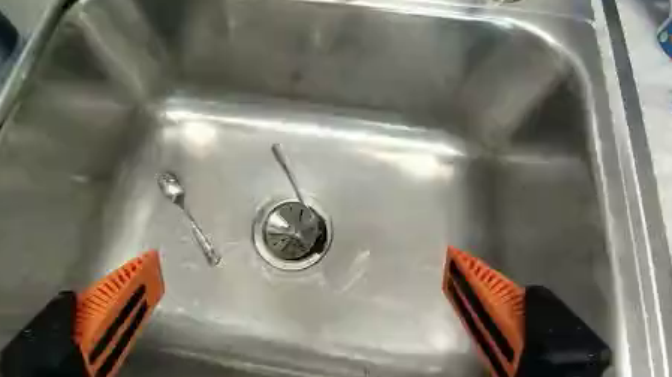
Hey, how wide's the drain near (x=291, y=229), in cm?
11
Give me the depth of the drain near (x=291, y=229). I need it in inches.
20
